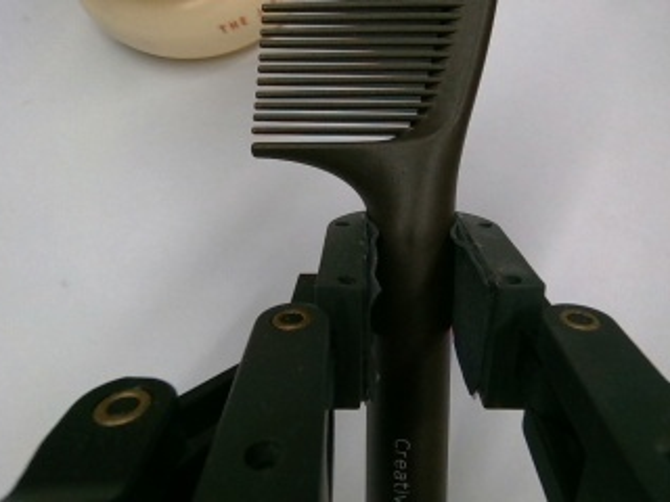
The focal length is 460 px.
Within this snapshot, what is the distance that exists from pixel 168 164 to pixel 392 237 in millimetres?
129

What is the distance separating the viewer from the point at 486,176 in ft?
0.601

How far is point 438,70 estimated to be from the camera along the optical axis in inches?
3.60

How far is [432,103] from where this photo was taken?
92 millimetres

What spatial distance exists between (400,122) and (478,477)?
4.60 inches

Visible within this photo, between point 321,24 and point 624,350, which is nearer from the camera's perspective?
point 624,350

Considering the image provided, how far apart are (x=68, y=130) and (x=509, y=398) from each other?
0.200 m

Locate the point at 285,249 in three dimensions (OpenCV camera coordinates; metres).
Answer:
(-0.018, 0.000, 0.175)

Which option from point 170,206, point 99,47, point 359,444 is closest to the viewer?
point 359,444

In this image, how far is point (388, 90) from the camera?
0.302ft

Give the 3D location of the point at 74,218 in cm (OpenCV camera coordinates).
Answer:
(-9.9, -1.2, 18.4)

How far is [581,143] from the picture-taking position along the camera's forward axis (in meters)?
0.188

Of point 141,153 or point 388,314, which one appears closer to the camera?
point 388,314

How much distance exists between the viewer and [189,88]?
205 millimetres

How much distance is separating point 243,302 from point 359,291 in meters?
0.100

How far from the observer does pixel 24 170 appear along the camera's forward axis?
7.58 inches

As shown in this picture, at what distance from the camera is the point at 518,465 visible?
0.470 ft
